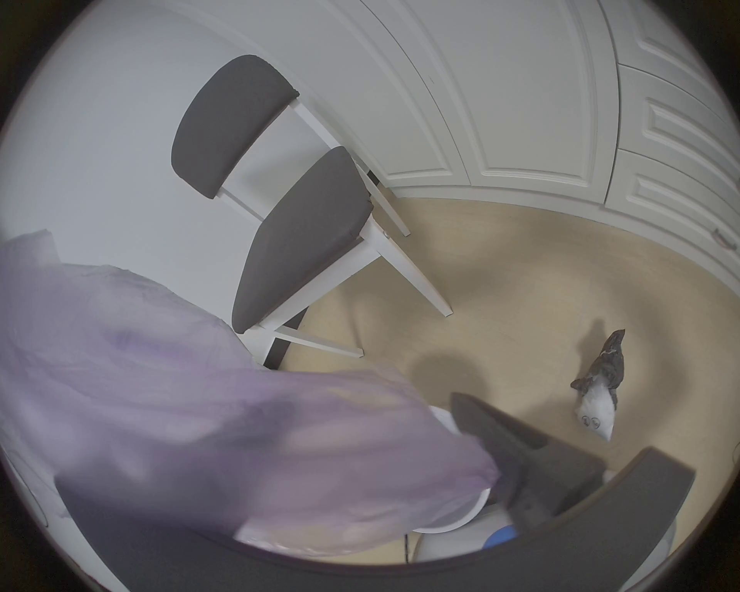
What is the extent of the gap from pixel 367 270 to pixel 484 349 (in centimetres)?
54.3

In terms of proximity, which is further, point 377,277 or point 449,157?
point 377,277

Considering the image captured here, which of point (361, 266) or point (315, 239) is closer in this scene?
point (315, 239)

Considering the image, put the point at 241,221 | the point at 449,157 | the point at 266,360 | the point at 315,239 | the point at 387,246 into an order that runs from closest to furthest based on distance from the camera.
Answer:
the point at 315,239 < the point at 387,246 < the point at 449,157 < the point at 241,221 < the point at 266,360

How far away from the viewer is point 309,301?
1.207 feet

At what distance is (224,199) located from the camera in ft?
1.578

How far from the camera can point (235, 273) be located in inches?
28.30

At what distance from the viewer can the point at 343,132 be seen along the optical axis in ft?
1.924

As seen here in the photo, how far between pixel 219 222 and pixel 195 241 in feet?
0.374

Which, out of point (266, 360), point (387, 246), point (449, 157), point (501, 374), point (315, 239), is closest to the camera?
point (315, 239)

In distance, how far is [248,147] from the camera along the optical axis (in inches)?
15.11

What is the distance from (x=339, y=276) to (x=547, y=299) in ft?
1.677

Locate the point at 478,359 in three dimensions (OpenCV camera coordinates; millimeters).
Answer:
(282, 163, 466)

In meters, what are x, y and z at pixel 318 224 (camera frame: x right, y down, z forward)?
(-0.075, -0.106, 0.274)

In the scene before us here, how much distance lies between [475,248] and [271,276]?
1.883 feet

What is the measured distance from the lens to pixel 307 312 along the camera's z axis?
990 mm

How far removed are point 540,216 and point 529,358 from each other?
424mm

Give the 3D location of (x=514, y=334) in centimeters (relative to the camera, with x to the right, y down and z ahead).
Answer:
(36.5, 9.5, 43.2)

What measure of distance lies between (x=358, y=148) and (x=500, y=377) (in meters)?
0.872

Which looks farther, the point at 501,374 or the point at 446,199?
the point at 446,199

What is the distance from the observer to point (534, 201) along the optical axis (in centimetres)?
46.3

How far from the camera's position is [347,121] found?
1.724 feet

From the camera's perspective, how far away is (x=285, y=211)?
1.382ft
